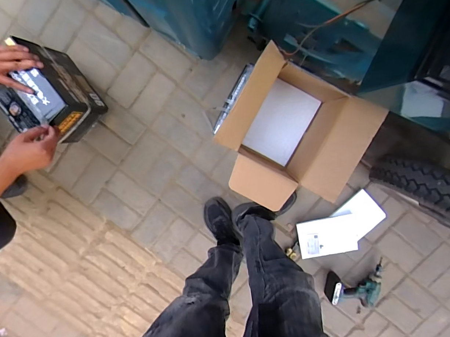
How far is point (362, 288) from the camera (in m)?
1.051
